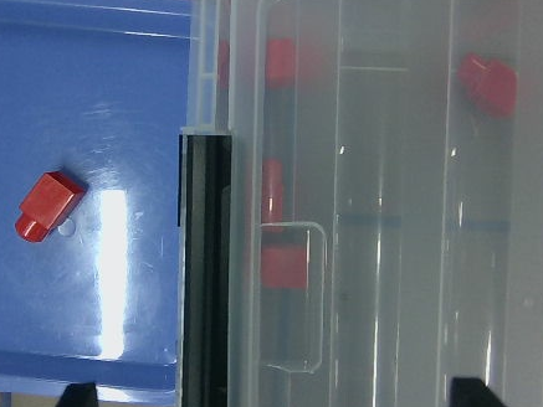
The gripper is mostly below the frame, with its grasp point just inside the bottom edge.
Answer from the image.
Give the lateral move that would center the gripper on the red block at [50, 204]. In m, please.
left by 0.154 metres

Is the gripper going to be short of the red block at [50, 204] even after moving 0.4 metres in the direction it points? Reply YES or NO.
NO

